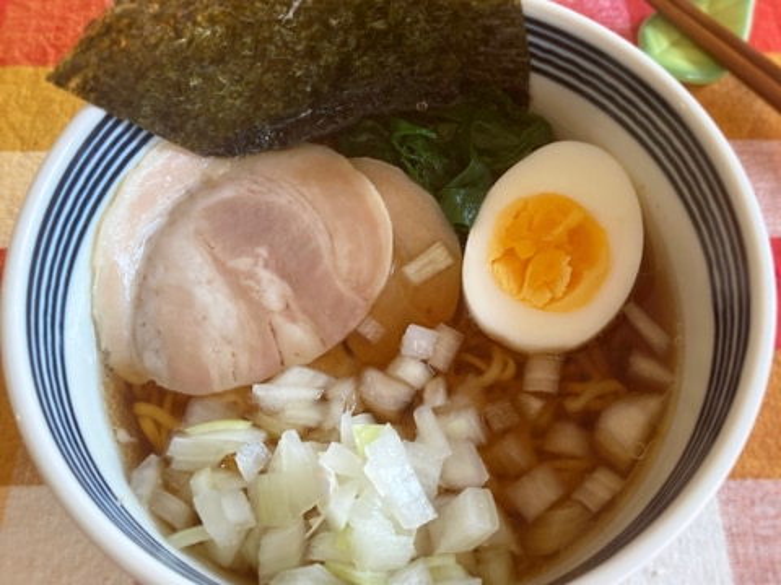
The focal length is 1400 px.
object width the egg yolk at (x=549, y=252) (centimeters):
3
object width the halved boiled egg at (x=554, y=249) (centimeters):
4
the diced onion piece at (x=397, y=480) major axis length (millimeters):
22
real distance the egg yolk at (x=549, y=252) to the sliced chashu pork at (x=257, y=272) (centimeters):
7
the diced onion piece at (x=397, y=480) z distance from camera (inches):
12
